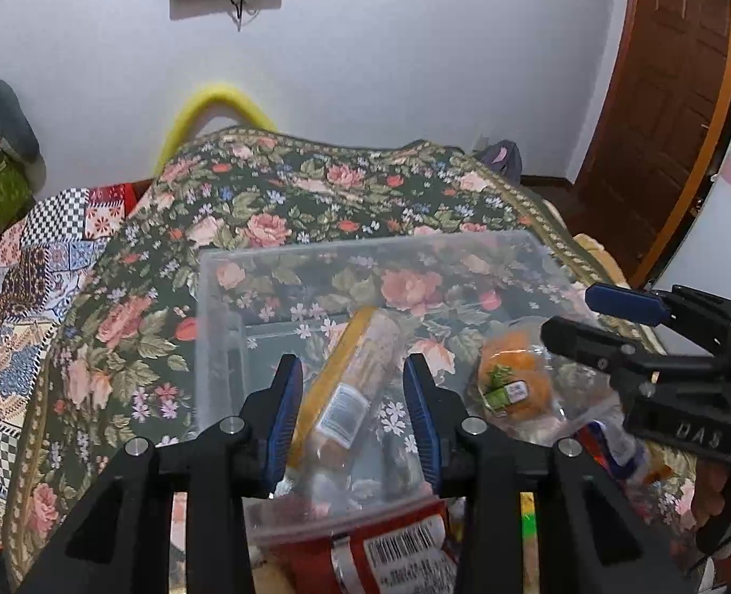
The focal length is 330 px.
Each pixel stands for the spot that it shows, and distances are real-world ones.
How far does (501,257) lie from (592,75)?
2.071 metres

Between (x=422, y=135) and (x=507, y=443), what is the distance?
156.1 cm

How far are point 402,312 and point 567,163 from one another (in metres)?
2.219

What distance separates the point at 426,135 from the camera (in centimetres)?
140.3

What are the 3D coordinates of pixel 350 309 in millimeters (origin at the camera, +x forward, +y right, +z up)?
(261, -12, -10)

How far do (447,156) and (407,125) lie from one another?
95.5cm

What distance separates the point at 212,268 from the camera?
0.175 meters

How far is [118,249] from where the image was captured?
320 millimetres

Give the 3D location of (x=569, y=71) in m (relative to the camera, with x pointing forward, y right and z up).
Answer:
(1.244, 1.169, 1.240)

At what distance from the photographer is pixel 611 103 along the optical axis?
129.5 centimetres

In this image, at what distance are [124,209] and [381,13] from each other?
1.133 metres

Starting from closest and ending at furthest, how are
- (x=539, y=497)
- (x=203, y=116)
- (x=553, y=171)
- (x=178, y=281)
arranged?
(x=539, y=497), (x=178, y=281), (x=203, y=116), (x=553, y=171)

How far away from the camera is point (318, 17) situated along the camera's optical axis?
2.848 ft

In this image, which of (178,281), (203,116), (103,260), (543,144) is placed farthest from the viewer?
(543,144)

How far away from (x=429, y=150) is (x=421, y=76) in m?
0.913

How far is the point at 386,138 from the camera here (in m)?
1.360

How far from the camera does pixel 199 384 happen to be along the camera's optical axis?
5.07 inches

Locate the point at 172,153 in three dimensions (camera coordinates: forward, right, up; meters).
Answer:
(1.066, -0.780, 0.574)

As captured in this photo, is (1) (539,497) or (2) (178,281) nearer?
(1) (539,497)

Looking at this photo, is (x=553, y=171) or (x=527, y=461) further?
(x=553, y=171)

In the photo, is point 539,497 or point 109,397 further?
point 109,397

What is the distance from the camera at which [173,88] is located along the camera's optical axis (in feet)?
2.910

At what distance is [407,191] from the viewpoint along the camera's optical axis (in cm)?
46.9
